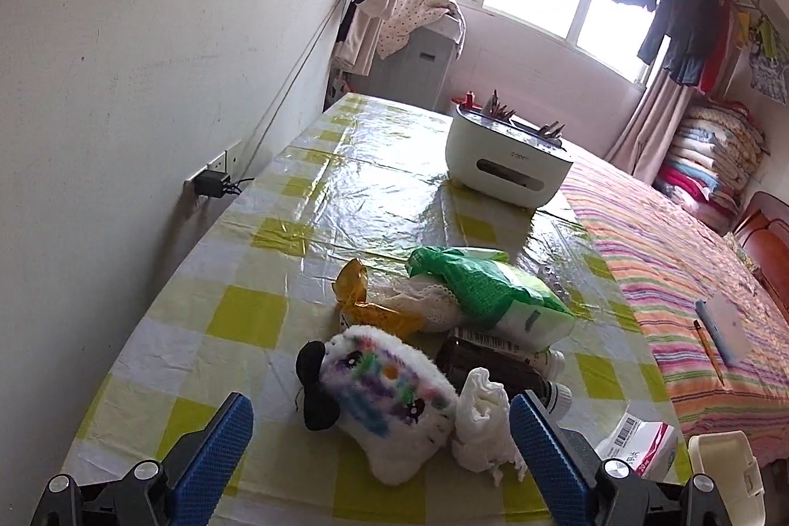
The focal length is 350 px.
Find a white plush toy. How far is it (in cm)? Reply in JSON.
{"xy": [384, 410], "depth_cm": 18.8}
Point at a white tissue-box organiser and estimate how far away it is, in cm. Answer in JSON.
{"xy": [509, 160], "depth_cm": 46.7}
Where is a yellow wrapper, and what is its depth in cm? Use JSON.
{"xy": [361, 296], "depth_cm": 24.3}
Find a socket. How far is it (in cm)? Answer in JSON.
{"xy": [218, 163], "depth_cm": 69.5}
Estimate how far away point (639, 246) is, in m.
0.617
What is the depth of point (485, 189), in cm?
51.9
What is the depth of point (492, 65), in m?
2.064
